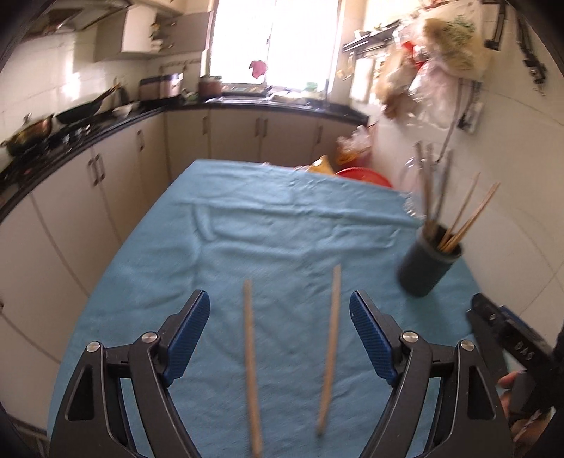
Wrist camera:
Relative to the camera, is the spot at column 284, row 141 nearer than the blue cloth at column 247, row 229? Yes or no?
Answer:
No.
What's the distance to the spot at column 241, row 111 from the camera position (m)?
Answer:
1.26 m.
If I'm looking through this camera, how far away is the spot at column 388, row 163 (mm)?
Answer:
1007 mm.
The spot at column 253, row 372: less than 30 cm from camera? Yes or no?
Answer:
Yes.
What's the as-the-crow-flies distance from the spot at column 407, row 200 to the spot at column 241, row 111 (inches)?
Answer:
47 in.
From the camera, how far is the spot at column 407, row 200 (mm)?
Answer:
516 mm.
